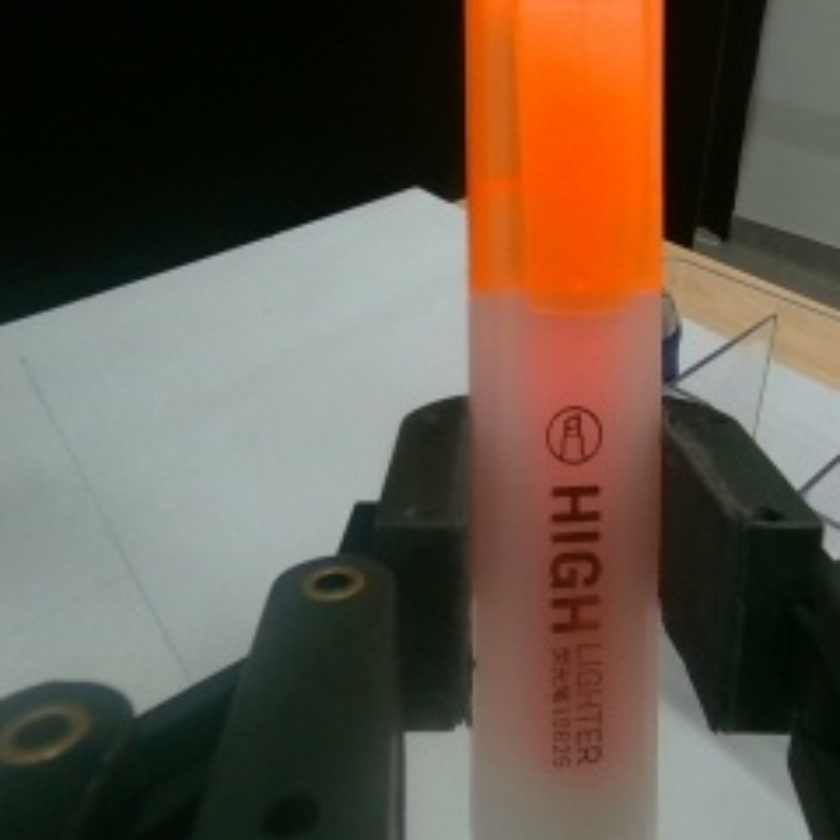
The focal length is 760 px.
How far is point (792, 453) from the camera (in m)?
0.326
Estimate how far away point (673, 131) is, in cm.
126.0
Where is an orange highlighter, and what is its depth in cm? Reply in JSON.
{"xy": [561, 54], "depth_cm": 8.7}
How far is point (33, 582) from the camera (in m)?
0.290
